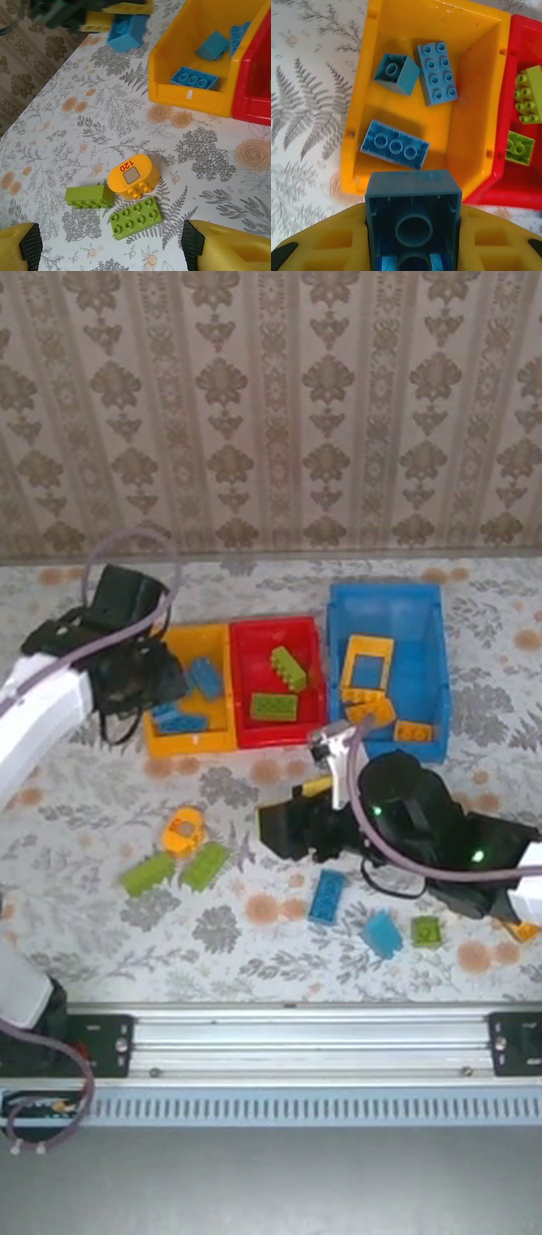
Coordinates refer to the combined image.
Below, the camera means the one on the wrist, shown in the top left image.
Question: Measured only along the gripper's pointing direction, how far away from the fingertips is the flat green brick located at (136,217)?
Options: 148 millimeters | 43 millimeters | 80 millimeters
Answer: 148 millimeters

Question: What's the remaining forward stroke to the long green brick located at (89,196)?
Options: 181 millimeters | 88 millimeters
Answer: 181 millimeters

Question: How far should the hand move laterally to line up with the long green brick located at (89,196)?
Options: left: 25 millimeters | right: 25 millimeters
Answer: left: 25 millimeters

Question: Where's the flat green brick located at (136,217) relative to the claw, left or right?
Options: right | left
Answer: right

